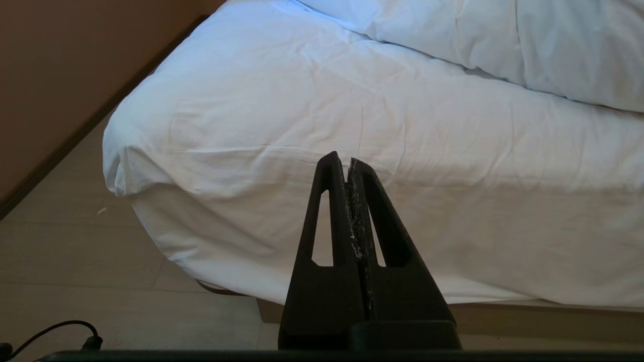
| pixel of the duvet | (503, 45) |
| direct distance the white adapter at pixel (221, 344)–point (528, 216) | No white adapter in view |
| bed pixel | (302, 125) |
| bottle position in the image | Can't see any bottle |
